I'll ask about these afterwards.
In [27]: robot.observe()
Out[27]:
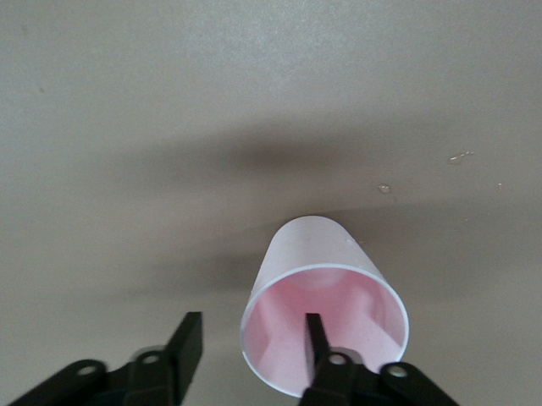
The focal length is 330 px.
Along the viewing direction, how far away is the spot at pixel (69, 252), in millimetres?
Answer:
229
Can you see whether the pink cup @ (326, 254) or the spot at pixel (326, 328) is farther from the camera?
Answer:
spot at pixel (326, 328)
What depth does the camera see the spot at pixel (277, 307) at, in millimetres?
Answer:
196
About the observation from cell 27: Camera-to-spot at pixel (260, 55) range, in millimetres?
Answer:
183
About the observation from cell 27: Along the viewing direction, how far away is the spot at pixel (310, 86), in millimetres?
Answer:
188
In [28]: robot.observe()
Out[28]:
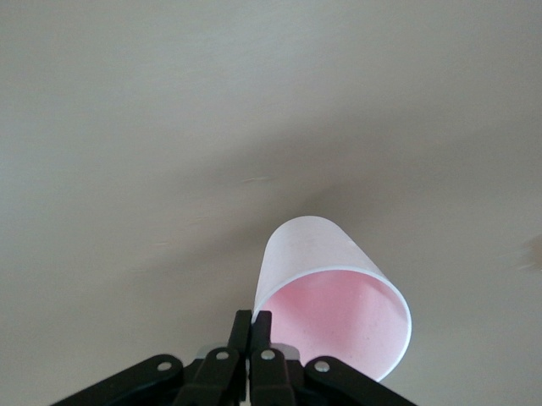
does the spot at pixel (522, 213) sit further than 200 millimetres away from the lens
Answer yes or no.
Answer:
yes
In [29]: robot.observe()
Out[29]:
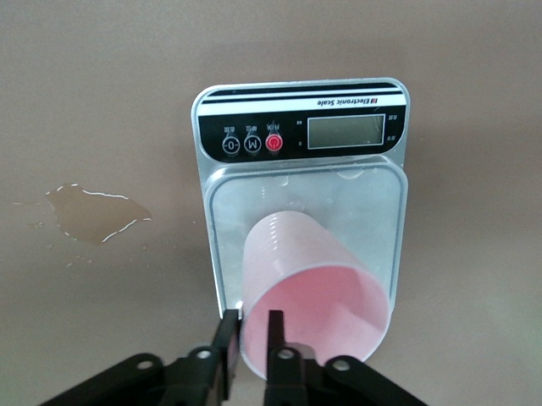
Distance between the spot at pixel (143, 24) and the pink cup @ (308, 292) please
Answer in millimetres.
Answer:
200
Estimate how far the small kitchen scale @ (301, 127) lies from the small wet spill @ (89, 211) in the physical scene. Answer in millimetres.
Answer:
174
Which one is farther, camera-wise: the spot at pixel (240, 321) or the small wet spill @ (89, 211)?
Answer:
small wet spill @ (89, 211)
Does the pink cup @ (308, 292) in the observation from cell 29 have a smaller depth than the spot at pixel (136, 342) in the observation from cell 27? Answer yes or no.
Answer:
yes
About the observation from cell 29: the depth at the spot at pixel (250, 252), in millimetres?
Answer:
208
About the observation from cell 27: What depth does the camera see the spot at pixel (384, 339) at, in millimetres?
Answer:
159
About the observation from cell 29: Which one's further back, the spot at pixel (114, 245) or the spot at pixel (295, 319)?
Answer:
spot at pixel (114, 245)
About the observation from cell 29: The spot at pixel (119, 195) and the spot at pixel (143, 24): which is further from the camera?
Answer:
spot at pixel (119, 195)
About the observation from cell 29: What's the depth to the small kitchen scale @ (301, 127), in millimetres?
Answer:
223
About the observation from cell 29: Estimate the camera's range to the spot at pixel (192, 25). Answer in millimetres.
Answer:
209
